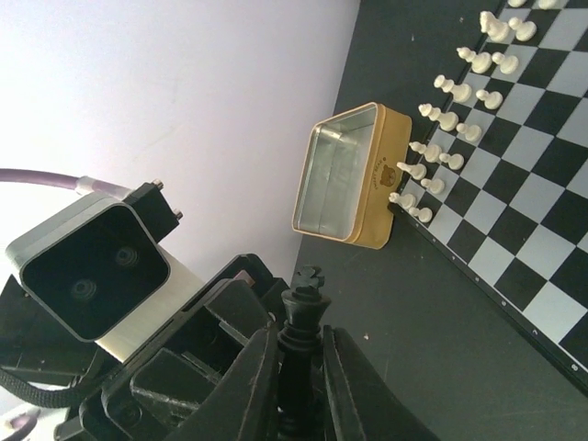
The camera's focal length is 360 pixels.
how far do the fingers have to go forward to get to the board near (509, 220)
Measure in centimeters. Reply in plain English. The axial distance from the jaws to the board near (509, 220) is 20.3 cm.
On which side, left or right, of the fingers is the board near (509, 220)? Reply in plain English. The side of the gripper that the board near (509, 220) is on is the right.
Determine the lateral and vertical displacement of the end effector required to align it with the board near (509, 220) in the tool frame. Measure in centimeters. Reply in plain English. In the gripper frame, pointing the fingers straight at the board near (509, 220) calls for a shift of 17.9 cm right and 6.0 cm down.
